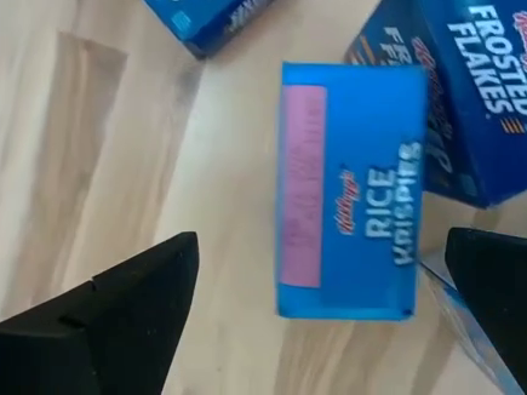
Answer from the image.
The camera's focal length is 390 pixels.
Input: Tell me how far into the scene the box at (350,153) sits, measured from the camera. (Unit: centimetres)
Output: About 9.9 cm
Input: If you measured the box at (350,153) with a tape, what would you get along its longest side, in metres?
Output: About 0.066 m
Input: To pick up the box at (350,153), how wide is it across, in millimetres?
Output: About 37 mm
